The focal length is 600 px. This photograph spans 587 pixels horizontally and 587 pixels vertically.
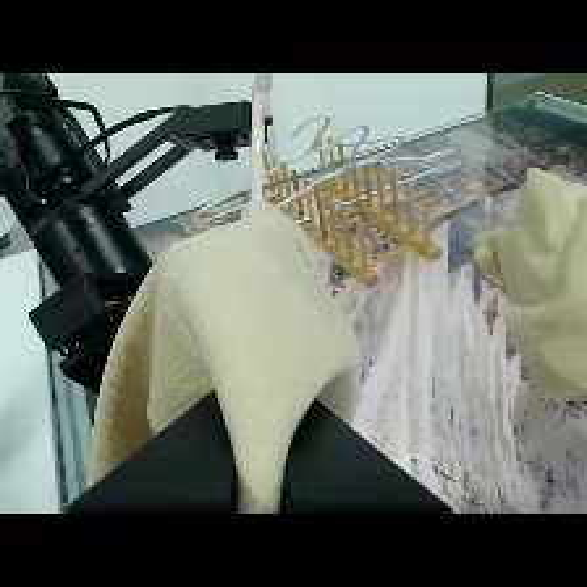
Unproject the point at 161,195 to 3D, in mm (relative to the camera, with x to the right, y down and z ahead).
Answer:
(-178, -249, 1151)

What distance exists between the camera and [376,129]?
3.816 ft

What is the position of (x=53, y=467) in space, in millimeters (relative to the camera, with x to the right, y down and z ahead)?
(-222, 158, 665)

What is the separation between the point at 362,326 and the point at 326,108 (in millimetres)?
542

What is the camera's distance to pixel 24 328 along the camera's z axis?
92.9 cm

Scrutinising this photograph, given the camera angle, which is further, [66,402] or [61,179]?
[66,402]

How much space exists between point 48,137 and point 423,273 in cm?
54.4

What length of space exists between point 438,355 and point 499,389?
0.081m

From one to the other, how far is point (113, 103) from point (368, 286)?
52.8 centimetres

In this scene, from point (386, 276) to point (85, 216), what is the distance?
49.8 cm

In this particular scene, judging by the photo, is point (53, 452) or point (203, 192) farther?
point (203, 192)

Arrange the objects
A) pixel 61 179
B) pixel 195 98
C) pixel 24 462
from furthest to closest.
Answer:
pixel 195 98 > pixel 24 462 > pixel 61 179

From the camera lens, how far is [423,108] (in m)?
1.171

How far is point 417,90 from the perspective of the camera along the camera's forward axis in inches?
45.26

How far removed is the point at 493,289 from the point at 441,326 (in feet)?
0.331

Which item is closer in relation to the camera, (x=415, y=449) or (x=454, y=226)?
(x=415, y=449)

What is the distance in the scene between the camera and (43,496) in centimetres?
63.1

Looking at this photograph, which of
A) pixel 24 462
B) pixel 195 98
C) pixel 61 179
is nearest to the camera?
pixel 61 179

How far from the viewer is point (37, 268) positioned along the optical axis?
3.606 ft

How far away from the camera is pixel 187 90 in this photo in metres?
1.021

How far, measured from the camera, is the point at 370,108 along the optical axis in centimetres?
113.9

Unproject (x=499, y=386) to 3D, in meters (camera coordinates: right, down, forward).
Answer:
(0.256, 0.064, 0.627)

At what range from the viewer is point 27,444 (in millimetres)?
705
